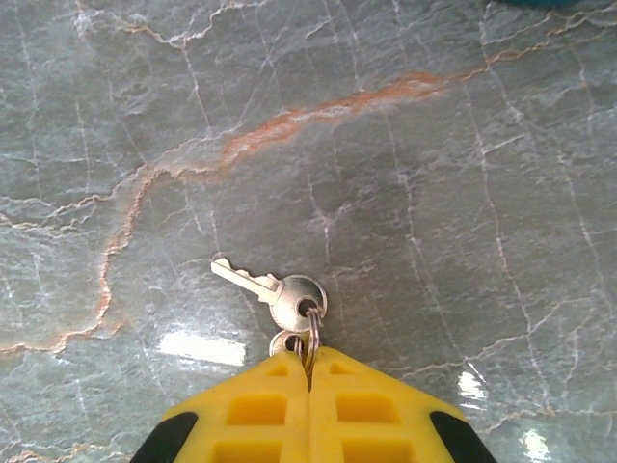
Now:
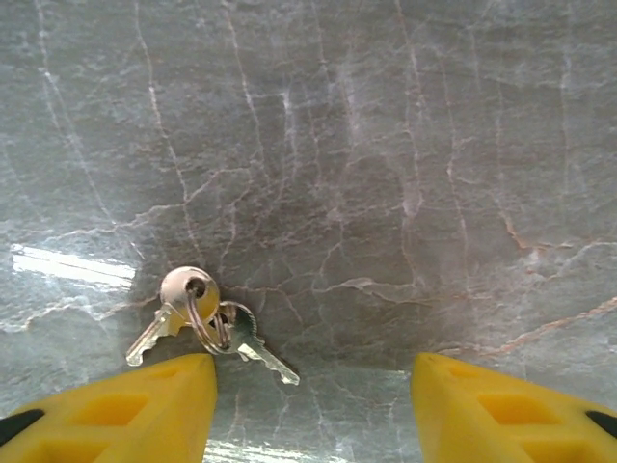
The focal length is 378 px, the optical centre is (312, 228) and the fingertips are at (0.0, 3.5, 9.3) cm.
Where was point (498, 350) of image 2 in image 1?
out of view
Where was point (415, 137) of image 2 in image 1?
out of view
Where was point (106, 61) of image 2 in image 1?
[460, 222]
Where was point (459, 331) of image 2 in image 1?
out of view
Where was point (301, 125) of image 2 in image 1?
out of view
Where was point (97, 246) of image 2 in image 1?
[448, 378]
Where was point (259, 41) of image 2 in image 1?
[594, 186]
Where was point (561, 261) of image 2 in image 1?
out of view
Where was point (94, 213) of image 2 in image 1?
[446, 349]
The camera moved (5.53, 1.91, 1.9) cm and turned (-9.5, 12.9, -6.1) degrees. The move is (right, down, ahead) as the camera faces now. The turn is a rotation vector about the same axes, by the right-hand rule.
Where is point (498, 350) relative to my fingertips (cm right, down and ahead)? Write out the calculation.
In image 1: out of view, so can't triangulate
Depth by eye ~ 9.9 cm
Right of the camera = (x - centre x) * depth / focal length = (498 - 312) * 9.9 / 378 = 4.9 cm
Down from the camera = (y - centre y) * depth / focal length = (350 - 228) * 9.9 / 378 = 3.2 cm
Offset = (right, down, depth) - fingertips = (4.9, 3.2, 9.9) - (0.0, 3.5, 9.3) = (4.9, -0.3, 0.6) cm
Would closing now pinch that exact spot? maybe
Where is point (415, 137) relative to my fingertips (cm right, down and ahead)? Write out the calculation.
In image 1: out of view, so can't triangulate
Depth by eye ~ 8.3 cm
Right of the camera = (x - centre x) * depth / focal length = (415 - 312) * 8.3 / 378 = 2.3 cm
Down from the camera = (y - centre y) * depth / focal length = (137 - 228) * 8.3 / 378 = -2.0 cm
Offset = (right, down, depth) - fingertips = (2.3, -2.0, 8.3) - (0.0, 3.5, 9.3) = (2.3, -5.5, -1.0) cm
Would closing now pinch that exact spot? no
